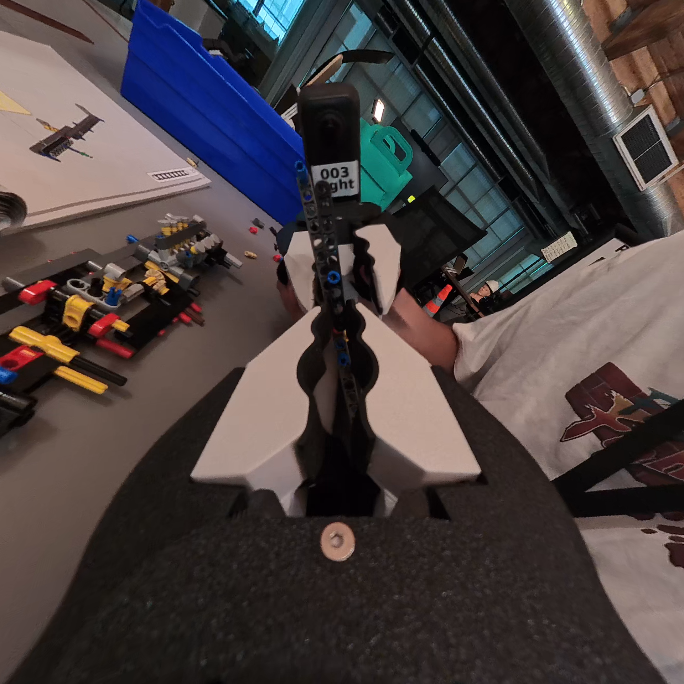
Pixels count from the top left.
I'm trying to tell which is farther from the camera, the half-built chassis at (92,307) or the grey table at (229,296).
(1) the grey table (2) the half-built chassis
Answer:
1
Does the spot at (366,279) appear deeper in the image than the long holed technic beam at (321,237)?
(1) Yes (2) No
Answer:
1
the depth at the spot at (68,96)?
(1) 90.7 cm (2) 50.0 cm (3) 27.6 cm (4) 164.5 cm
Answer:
3
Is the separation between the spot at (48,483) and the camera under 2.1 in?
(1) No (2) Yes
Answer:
1
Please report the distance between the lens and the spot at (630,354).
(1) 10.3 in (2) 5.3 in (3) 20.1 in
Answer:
1
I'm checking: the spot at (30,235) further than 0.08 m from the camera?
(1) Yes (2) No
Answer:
1
